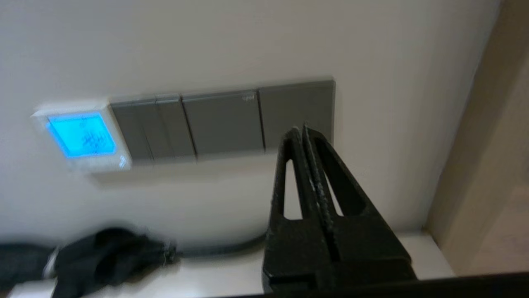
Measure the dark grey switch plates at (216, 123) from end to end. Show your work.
Actual size ≈ 8.4 cm
Edges: (189, 126), (260, 119)
Apparent size = sqrt((260 - 189)^2 + (126 - 119)^2) = 71 px
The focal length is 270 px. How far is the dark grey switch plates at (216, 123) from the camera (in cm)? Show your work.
Distance = focal length * actual size / apparent size = 270 * 8.4 / 71 = 31.9 cm
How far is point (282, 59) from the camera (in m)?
0.28
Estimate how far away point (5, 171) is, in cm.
36.2
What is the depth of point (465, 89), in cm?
29.9
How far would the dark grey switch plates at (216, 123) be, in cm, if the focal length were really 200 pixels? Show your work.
Distance = focal length * actual size / apparent size = 200 * 8.4 / 71 = 23.7 cm
